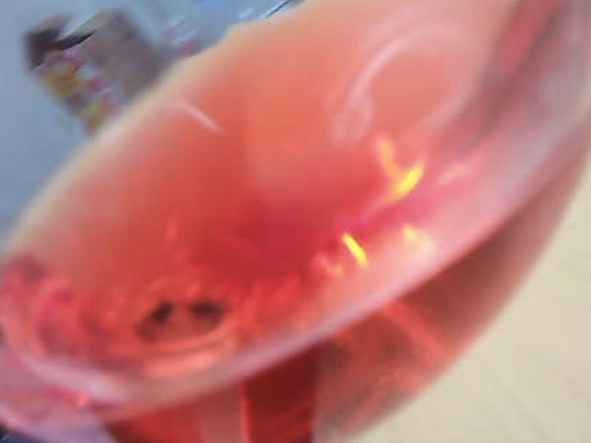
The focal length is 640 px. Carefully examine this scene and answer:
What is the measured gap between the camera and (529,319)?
37.3cm

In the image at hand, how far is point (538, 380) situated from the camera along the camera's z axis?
337 millimetres

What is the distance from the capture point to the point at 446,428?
35.0 centimetres

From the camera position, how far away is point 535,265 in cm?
40.7

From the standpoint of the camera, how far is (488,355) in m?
0.372

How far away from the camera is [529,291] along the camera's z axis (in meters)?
0.390

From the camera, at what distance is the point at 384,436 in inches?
14.66

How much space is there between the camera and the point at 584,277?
37.1 centimetres

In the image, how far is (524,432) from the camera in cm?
31.7
